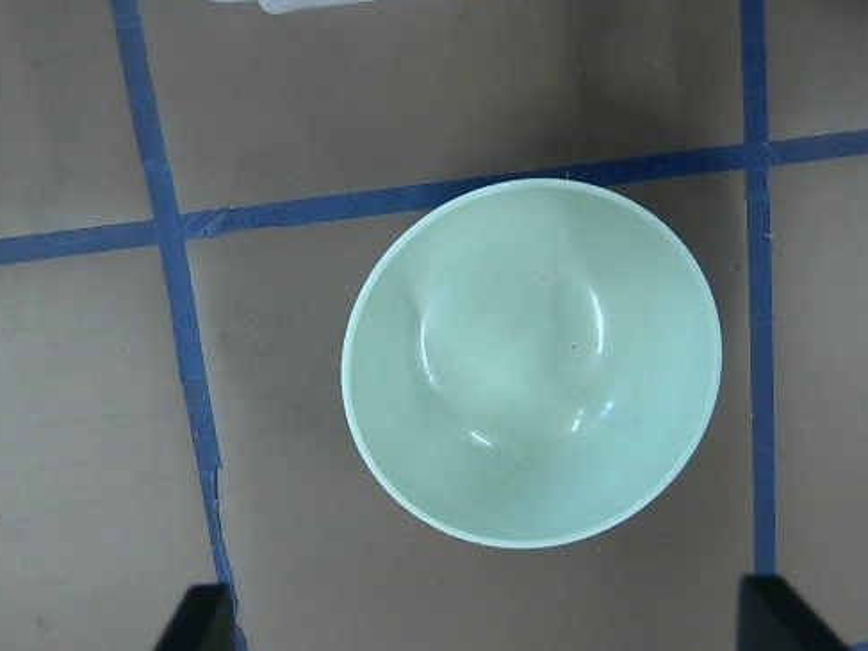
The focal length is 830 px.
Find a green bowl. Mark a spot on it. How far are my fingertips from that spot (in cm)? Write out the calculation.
Where the fingertips would meet: at (479, 598), depth ≈ 16.0 cm
Green bowl: at (532, 362), depth ≈ 34.5 cm
Forward = object depth − fingertip depth = 34.5 − 16.0 = 18.5 cm
Right of the fingertips ≈ 3.5 cm
Down from the fingertips ≈ -3.1 cm
Distance = √(forward² + right² + down²) = √(18.5² + 3.5² + (-3.1)²) = 19.1 cm
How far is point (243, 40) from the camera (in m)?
0.31
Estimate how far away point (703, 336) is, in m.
0.30
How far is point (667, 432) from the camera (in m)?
0.31
